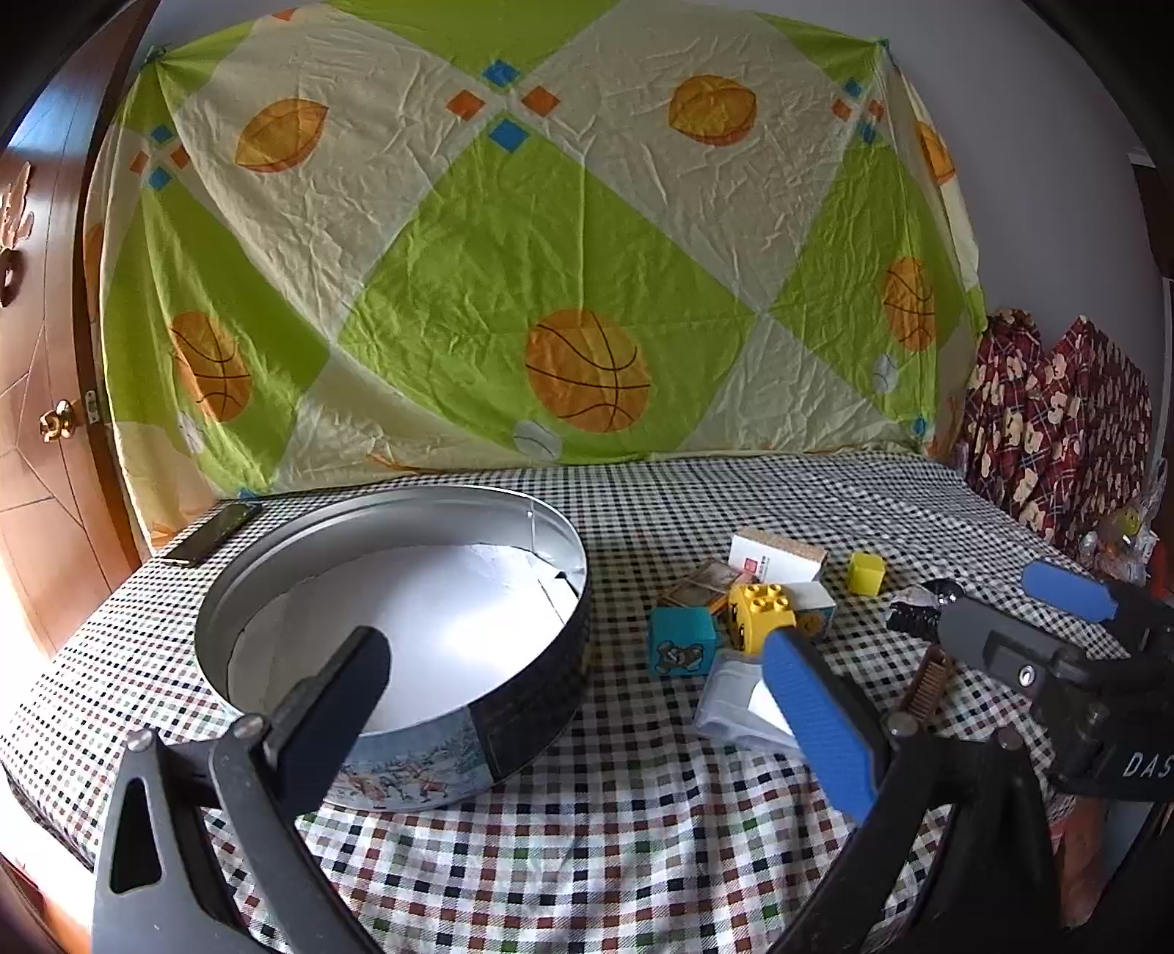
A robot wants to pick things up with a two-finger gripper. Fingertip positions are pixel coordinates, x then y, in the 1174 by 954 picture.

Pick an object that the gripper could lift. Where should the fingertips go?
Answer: [[834, 574], [889, 586]]

